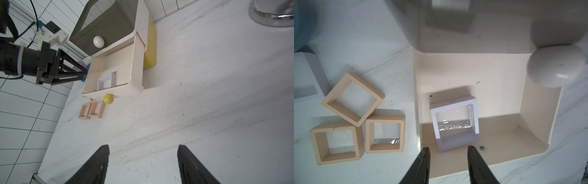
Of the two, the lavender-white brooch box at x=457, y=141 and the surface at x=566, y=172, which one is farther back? the surface at x=566, y=172
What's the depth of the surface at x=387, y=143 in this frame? about 23.0 cm
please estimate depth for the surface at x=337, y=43 about 17.5 cm
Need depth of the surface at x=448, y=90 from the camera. about 18.8 cm
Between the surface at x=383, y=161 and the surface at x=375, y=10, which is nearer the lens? the surface at x=375, y=10
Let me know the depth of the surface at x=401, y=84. about 20.9 cm
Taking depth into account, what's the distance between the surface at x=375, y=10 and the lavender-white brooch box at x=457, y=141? about 26.3 cm
